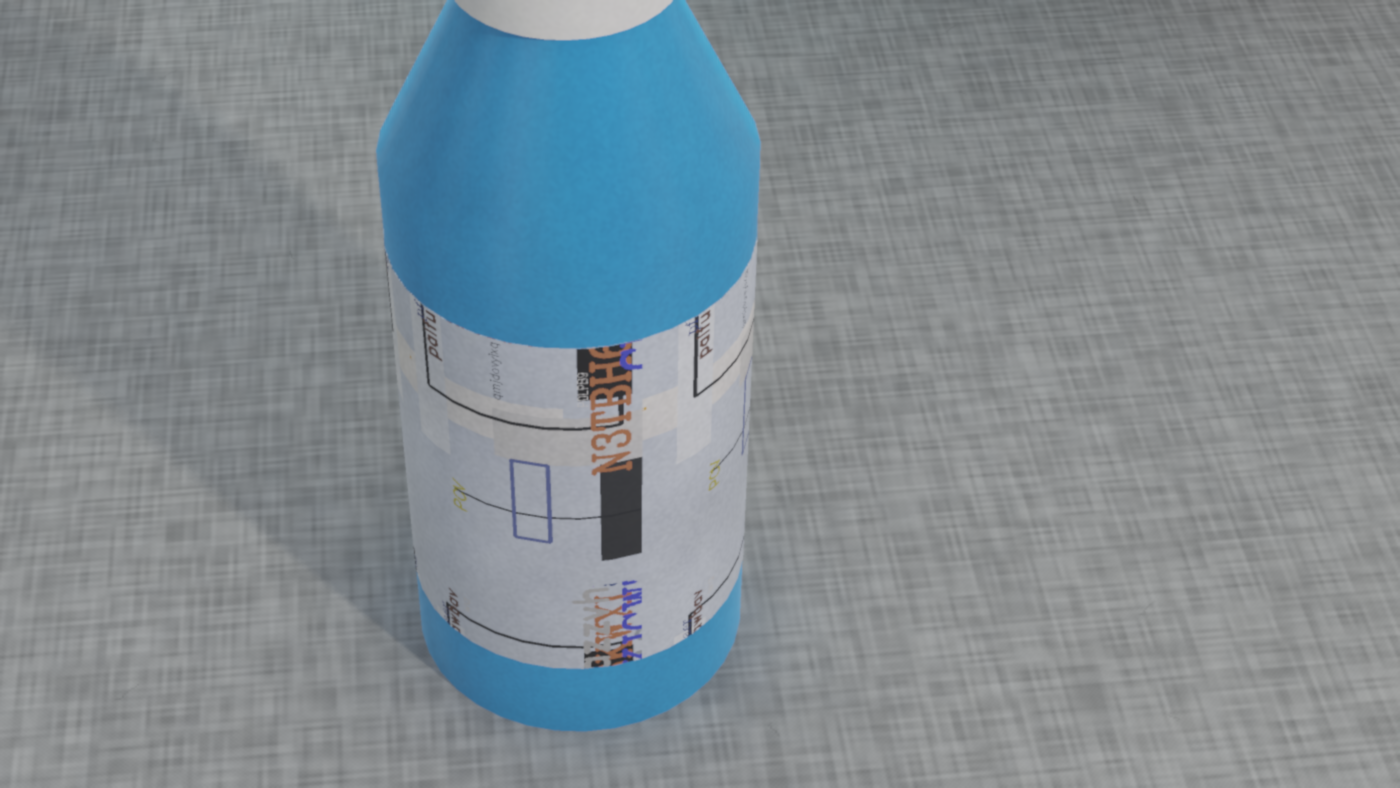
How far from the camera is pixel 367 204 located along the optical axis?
45.1cm

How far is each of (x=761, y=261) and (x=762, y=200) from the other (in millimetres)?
18

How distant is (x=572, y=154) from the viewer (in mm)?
292

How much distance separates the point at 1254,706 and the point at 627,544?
0.345ft

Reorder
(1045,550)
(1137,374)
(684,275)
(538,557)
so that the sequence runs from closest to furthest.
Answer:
(684,275), (538,557), (1045,550), (1137,374)

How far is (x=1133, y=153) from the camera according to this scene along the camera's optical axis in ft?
1.53

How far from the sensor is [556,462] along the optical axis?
1.051 feet

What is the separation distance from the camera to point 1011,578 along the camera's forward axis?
0.39 m

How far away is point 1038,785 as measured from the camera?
355 mm

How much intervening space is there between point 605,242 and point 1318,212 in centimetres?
20.6

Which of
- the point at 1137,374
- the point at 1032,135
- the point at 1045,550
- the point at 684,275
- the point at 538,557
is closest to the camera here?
the point at 684,275

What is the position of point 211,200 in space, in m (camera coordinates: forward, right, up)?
(0.451, -0.093, 0.037)

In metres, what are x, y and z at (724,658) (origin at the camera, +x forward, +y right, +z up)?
(0.371, 0.004, -0.041)

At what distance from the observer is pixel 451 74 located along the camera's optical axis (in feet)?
0.97

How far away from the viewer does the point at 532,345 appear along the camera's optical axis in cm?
30.6

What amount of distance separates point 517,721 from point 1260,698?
11.5 centimetres

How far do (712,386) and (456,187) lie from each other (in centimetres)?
4.8

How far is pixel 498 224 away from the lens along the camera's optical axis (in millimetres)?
296

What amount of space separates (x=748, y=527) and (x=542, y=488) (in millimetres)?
75

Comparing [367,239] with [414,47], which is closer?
[367,239]

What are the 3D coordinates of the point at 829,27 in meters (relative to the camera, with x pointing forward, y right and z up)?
(0.496, 0.027, 0.077)

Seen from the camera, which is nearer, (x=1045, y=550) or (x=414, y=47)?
(x=1045, y=550)
